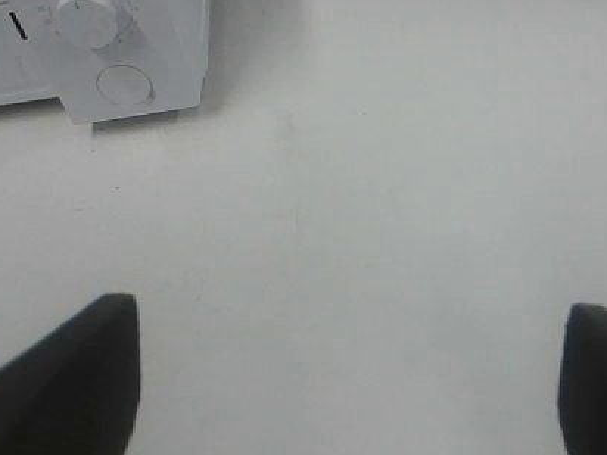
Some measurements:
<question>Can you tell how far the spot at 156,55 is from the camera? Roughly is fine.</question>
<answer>roughly 48 cm</answer>
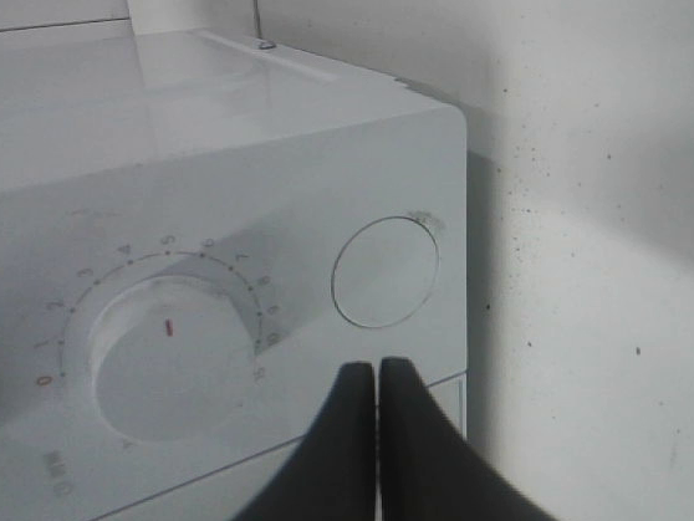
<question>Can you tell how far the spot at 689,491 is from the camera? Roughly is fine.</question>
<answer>roughly 14 cm</answer>
